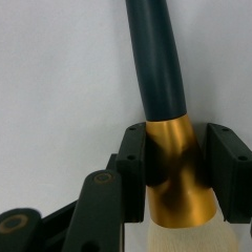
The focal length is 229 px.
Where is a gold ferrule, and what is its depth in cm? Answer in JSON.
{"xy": [174, 178], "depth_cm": 7.9}
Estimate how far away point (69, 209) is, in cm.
6.4
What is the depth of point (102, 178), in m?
0.065
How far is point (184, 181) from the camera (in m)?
0.079
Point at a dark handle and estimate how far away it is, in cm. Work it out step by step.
Pixel: (157, 63)
Opposite edges: (134, 62), (176, 54)
Size in pixels = √((176 − 134)² + (62 − 54)²) = 43 px
Actual size ≈ 1.5 cm
Distance = focal length × actual size / size in pixels = 229 × 1.5 / 43 = 8.0 cm
